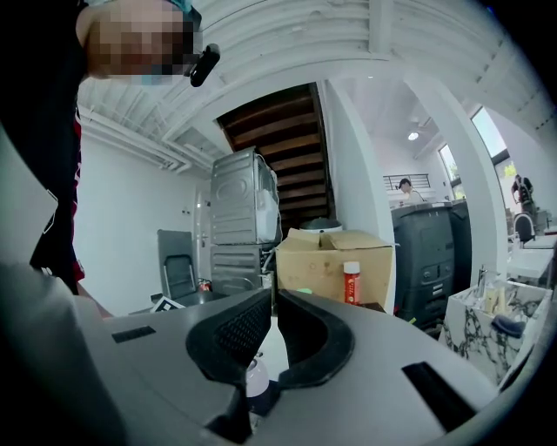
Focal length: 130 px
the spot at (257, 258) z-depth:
95 cm
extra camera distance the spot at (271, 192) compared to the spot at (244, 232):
29 cm
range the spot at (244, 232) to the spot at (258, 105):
157 cm
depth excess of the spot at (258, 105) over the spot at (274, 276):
63 cm
